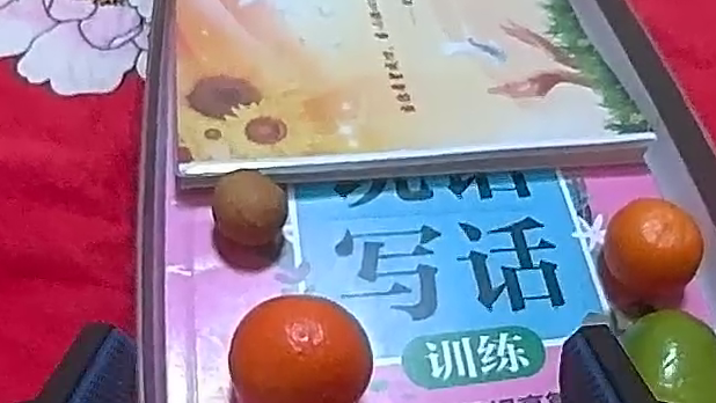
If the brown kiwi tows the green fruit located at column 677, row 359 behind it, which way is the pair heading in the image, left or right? left
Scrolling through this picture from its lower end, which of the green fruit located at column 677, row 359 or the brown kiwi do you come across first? the green fruit
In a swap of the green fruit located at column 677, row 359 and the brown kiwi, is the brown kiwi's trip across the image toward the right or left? right
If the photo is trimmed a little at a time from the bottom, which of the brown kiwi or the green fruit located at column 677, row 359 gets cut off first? the green fruit
